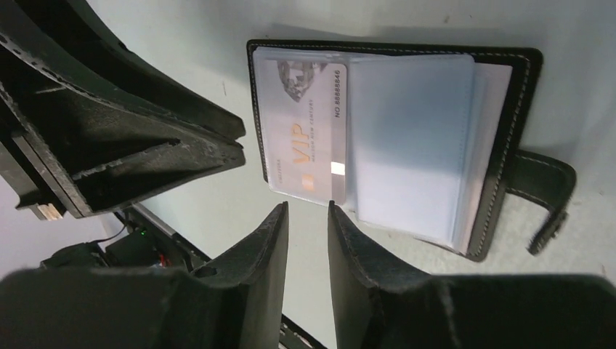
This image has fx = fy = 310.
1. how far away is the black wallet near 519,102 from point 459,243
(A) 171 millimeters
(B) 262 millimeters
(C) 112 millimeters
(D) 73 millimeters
(D)
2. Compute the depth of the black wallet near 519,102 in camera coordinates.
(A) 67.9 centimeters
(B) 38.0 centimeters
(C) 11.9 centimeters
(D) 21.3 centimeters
(C)
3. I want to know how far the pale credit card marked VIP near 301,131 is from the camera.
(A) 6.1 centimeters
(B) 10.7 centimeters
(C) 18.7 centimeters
(C)
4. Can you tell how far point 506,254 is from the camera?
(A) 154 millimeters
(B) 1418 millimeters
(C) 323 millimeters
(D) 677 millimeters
(A)
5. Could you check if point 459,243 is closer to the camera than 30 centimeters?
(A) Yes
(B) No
(A)
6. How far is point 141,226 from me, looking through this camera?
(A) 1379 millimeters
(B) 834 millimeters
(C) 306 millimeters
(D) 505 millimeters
(D)
